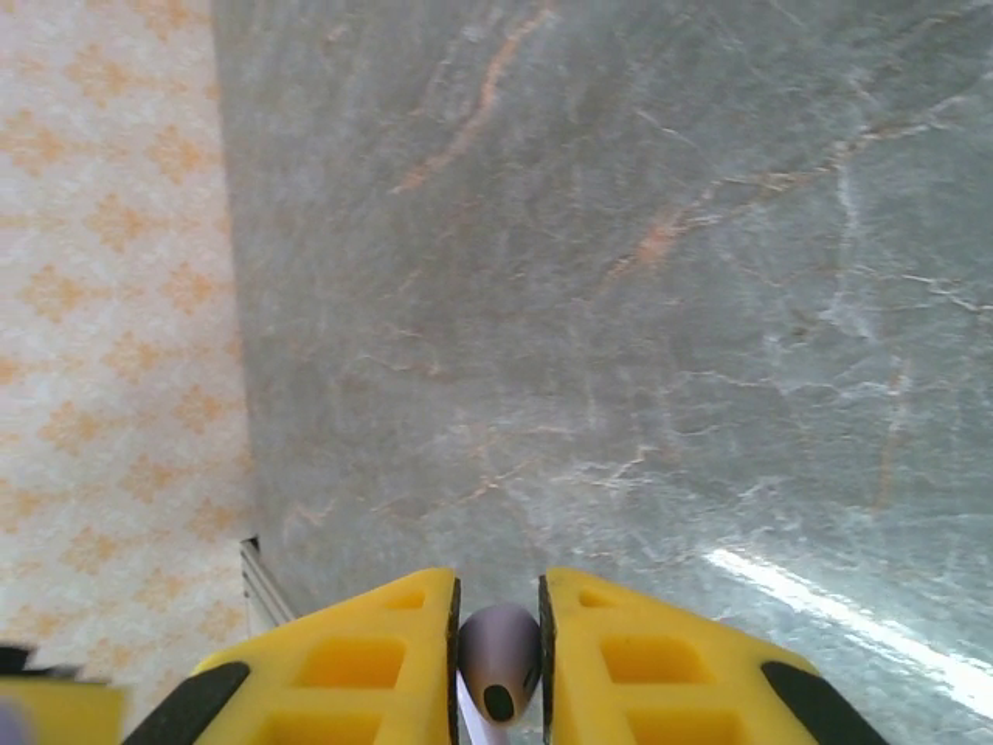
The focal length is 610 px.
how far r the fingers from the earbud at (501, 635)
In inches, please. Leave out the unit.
0.2
